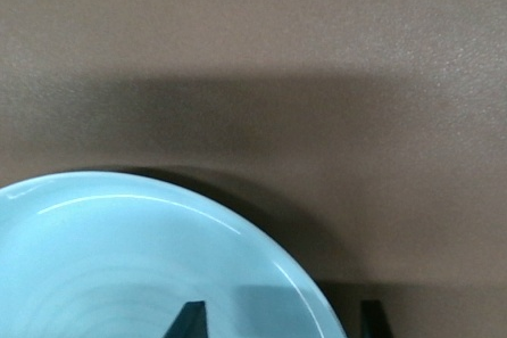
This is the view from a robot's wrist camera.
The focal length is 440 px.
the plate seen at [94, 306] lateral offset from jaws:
Left: 7cm
